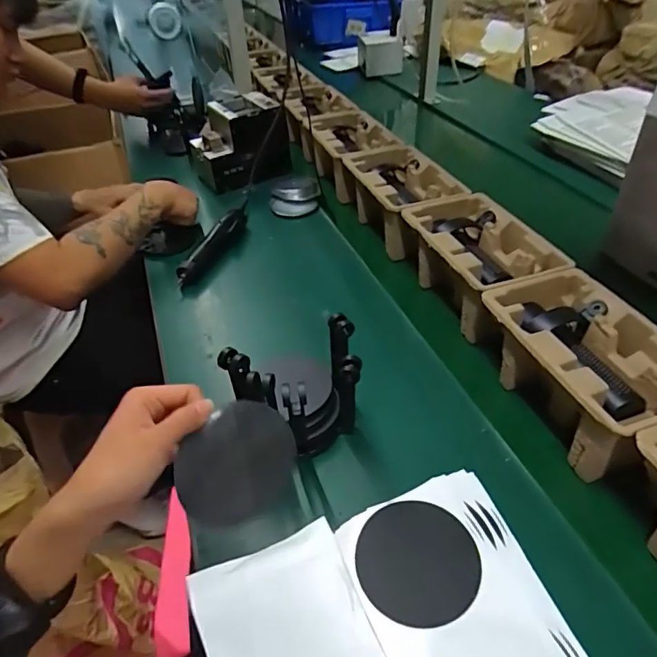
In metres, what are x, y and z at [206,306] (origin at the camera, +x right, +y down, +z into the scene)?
(-0.195, -0.035, 0.780)

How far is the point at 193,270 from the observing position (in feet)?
2.612

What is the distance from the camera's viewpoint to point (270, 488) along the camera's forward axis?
1.285ft

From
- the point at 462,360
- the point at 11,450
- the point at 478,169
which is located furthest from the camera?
the point at 478,169

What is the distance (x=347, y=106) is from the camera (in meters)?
1.139

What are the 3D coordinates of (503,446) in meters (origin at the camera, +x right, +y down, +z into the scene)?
(0.190, 0.128, 0.533)

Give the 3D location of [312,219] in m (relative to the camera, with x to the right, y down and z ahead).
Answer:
(-0.030, -0.209, 0.935)

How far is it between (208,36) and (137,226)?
4.525ft

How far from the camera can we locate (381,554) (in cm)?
39.1

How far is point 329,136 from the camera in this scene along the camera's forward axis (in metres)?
0.979

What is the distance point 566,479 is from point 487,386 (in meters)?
0.152

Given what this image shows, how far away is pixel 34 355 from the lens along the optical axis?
2.990ft

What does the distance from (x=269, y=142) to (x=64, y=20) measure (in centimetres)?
156.9

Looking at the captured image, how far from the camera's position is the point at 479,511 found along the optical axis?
421 millimetres

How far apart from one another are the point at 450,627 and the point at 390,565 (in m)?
0.058

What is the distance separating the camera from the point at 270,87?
4.213ft

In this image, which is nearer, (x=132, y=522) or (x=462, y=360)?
(x=462, y=360)

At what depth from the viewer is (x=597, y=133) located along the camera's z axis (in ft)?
3.367

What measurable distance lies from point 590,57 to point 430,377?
195.3cm

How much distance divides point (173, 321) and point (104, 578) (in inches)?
19.23

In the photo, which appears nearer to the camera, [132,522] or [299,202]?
[299,202]

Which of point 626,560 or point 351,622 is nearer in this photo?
point 351,622

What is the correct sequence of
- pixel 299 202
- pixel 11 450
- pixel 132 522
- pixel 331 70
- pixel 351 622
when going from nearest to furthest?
pixel 351 622 → pixel 11 450 → pixel 299 202 → pixel 132 522 → pixel 331 70
